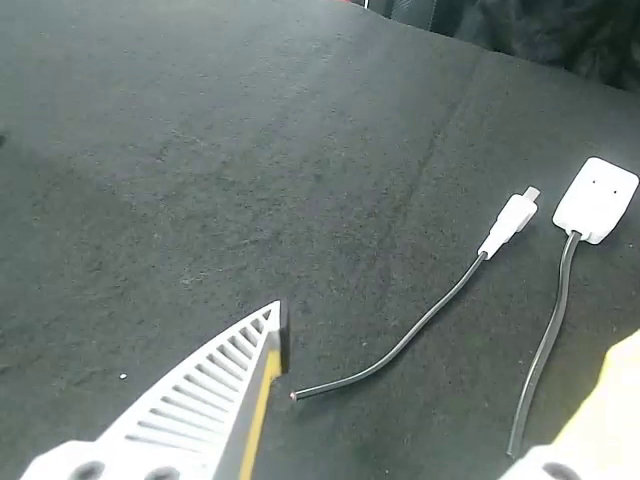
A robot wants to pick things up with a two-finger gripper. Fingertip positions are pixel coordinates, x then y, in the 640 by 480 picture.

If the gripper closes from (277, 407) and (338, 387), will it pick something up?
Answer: No

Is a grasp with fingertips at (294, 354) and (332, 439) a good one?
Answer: Yes

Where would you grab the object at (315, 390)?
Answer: [[306, 358], [336, 429]]

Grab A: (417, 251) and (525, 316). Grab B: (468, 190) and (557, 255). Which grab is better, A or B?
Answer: B

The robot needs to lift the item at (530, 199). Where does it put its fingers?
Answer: [[467, 221], [520, 259]]

